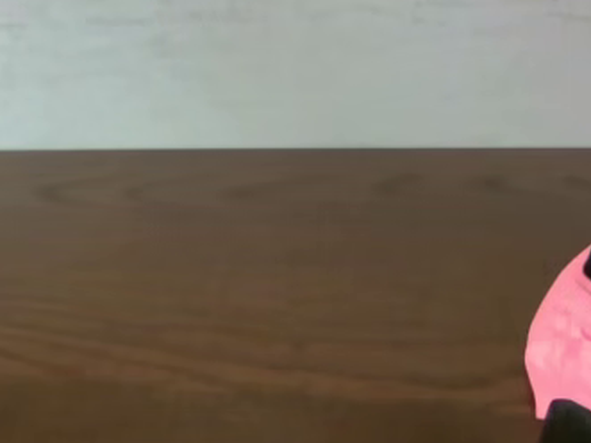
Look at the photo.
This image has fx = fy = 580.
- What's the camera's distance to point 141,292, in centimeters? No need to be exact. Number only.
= 41
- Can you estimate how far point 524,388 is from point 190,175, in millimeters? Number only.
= 366
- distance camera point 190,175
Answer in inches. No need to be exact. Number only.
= 23
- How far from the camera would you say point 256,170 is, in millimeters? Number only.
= 580
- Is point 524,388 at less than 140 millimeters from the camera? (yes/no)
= no
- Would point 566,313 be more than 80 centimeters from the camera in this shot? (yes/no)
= no
